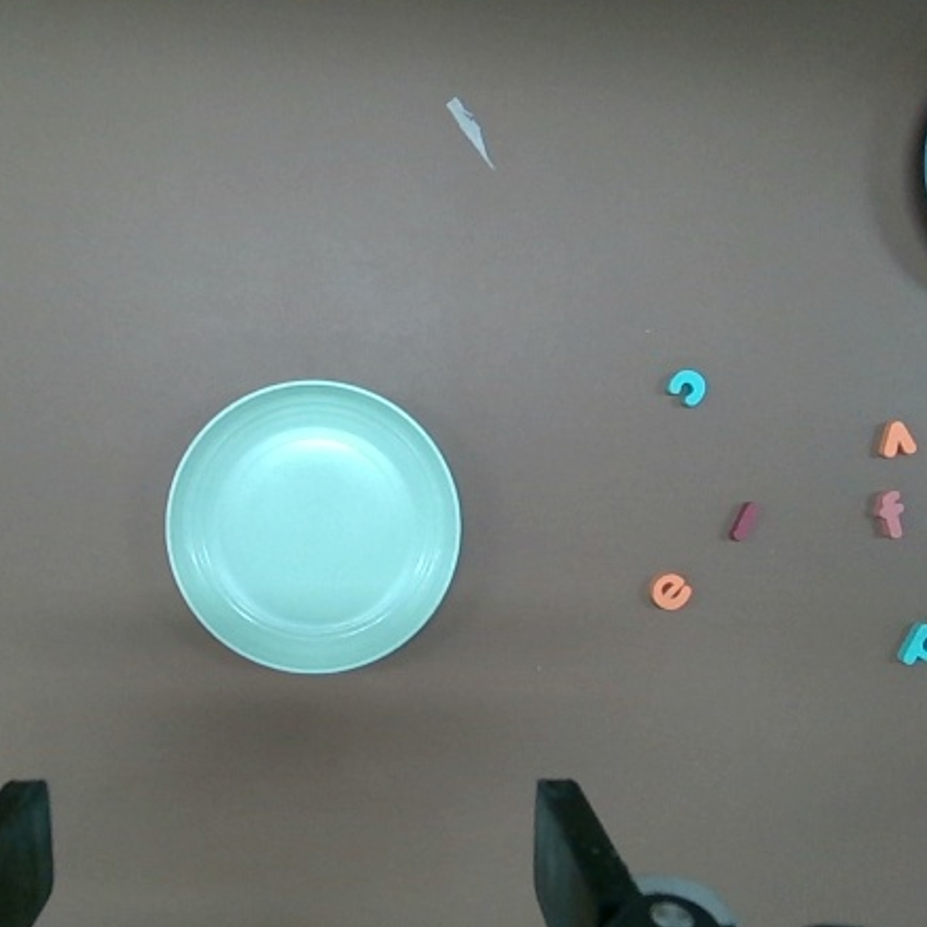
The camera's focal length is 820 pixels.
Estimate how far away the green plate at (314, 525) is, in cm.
54.9
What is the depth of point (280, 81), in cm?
55.2
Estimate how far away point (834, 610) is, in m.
0.58
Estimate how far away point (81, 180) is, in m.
0.56
